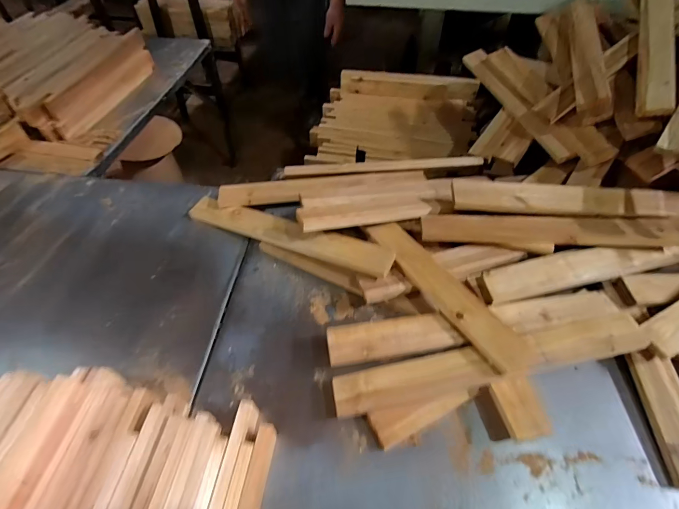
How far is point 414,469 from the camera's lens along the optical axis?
1.770 feet

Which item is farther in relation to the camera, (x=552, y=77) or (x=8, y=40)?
(x=8, y=40)

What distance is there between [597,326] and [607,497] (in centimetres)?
25.3

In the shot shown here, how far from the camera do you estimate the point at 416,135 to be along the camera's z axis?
128.1cm

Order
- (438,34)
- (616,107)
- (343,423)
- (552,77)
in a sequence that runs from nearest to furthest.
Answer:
(343,423), (616,107), (552,77), (438,34)

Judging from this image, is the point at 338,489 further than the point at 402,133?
No

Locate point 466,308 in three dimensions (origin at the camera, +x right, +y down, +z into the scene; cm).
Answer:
(21.6, 9.3, 61.4)

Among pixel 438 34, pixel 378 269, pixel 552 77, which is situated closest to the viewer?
pixel 378 269

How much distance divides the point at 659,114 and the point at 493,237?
426 millimetres

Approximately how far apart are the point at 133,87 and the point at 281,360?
3.880 feet

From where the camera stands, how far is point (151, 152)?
5.302 feet

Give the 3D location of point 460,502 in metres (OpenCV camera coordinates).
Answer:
(0.173, 0.356, 0.516)

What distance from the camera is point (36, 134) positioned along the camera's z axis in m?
1.064

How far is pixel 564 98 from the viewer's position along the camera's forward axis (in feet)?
2.920

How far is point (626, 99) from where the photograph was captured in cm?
84.0

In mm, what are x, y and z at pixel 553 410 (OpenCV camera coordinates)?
(356, 259, 598)

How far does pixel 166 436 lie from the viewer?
52.3 cm

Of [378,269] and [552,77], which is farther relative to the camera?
[552,77]

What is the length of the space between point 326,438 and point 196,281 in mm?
418

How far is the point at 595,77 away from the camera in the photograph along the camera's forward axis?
32.38 inches

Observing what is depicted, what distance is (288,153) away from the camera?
2628mm

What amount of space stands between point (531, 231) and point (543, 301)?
0.499ft

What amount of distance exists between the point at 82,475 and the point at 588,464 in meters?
0.744
